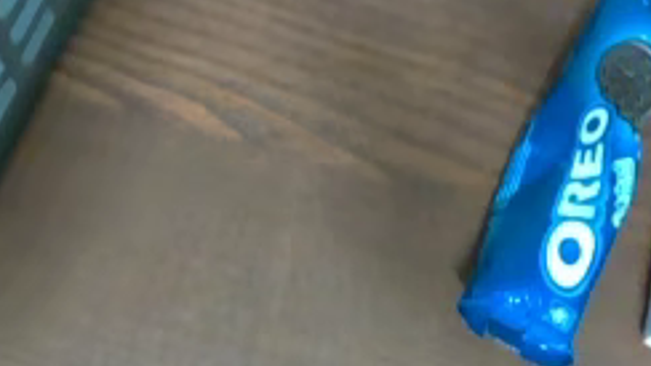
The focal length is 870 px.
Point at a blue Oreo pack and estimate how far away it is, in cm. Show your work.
Location: (566, 188)
Endpoints: (522, 139), (634, 189)
Apparent size = √((634 - 522)² + (189 - 139)²) = 123 px
Real size ≈ 5.7 cm
Depth = focal length × real size / apparent size = 870 × 5.7 / 123 = 40.3 cm
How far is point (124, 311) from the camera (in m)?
0.402
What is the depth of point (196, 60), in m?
0.436
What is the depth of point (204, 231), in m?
0.412
